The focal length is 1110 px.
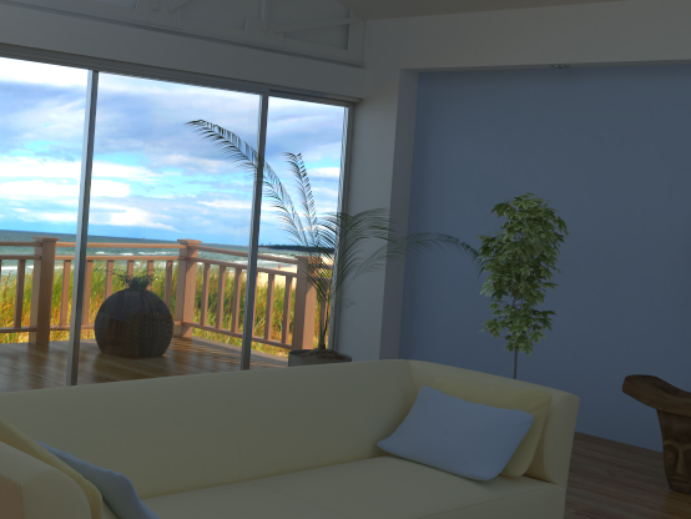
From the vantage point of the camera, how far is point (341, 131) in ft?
25.5

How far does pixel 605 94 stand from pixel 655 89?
320 mm

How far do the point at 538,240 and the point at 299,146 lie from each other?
2395 mm

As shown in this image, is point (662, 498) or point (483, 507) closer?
point (483, 507)

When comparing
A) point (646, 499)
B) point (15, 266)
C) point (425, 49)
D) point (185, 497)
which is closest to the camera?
point (185, 497)

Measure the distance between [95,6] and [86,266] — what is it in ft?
4.85

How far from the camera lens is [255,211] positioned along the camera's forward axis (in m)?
7.17

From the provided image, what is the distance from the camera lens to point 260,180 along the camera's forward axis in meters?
7.16

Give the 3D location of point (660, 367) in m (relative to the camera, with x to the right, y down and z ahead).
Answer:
(1.79, 0.61, 6.46)

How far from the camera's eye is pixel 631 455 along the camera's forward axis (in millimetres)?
6295

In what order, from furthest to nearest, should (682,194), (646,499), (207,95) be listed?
(207,95) → (682,194) → (646,499)

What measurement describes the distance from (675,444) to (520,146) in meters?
2.26

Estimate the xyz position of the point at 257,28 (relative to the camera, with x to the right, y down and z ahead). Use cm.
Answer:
(-56, -149, 701)

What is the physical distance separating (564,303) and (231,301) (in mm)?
2083

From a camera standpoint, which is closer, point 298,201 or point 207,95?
point 207,95

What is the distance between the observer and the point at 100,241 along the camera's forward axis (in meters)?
6.34

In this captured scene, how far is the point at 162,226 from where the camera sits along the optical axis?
21.8 ft

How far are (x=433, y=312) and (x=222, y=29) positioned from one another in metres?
2.38

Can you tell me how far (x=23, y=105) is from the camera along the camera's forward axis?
5.88 metres

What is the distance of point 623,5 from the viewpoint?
6371mm

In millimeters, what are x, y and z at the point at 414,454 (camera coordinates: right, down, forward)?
(256, 726, 4211)

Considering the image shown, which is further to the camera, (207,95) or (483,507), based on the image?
(207,95)

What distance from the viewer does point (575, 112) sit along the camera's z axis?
22.4 feet
